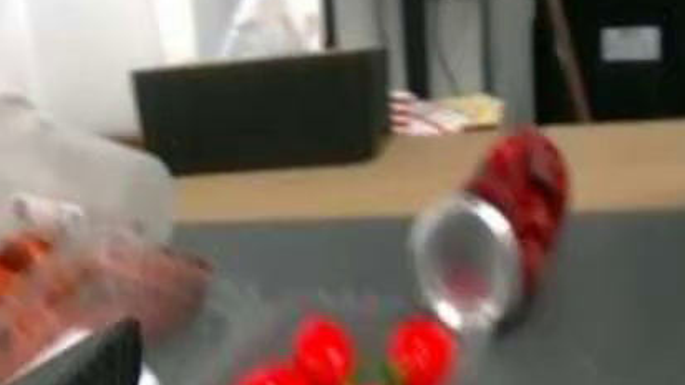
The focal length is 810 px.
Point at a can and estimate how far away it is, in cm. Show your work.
Position in the image: (483, 244)
Edges: (459, 191), (542, 280)
Span in pixels = sqrt((542 - 459)**2 + (280 - 191)**2) = 122 px
Real span ~ 5.8 cm
Depth = focal length * real span / span in pixels = 810 * 5.8 / 122 = 38.5 cm
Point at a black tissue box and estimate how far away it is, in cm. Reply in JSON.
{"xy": [279, 112], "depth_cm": 74.2}
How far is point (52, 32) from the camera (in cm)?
85.4
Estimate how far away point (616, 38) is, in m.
2.655
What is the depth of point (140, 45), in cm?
83.0
